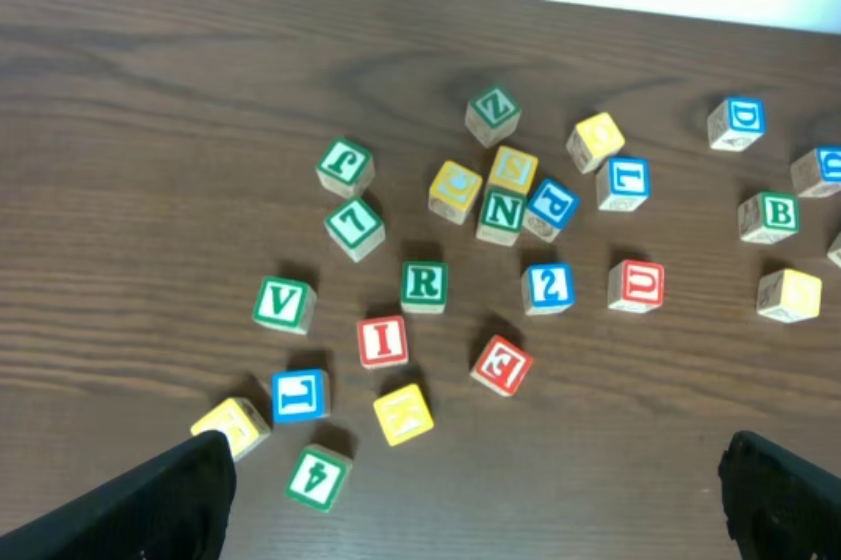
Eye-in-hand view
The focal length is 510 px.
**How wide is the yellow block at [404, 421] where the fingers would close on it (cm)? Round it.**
Approx. 3 centimetres

